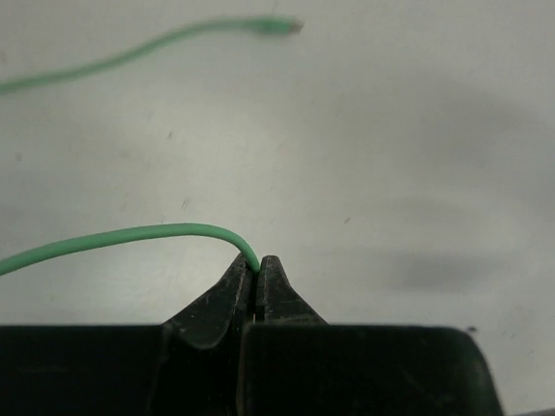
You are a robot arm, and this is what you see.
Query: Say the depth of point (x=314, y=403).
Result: Around 1.2 inches.
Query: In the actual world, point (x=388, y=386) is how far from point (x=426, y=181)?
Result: Around 13.7 inches.
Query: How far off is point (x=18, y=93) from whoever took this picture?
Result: Around 8.1 inches.
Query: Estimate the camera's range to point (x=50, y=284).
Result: Around 8.7 inches.
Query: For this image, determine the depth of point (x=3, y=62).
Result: Around 7.9 inches.
